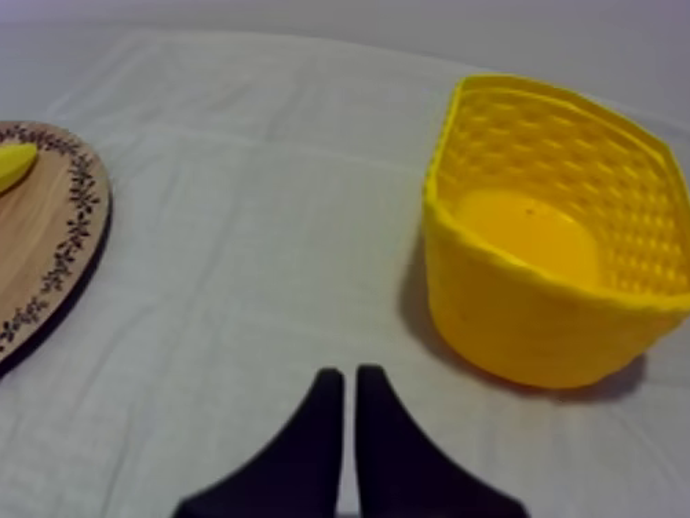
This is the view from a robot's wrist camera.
Point (77, 281) vs point (345, 44): is the first one nearer the camera?

Yes

Tell me if point (13, 353) is nearer to the camera than 30 in.

Yes

What's the camera's distance to point (404, 87)? Round it. Use a full sentence.

Looking through the camera, point (404, 87) is about 21 in away.

Looking at this photo, what's the depth of point (324, 339)? Round it. Use a full sentence.

From the viewpoint of this photo, point (324, 339) is 13 in away.

Is point (181, 262) out past 11 in from the camera?

Yes

Camera-to-point (262, 278) range? Round it. Use a full sentence.

Relative to the camera, point (262, 278) sits at a depth of 14 in.

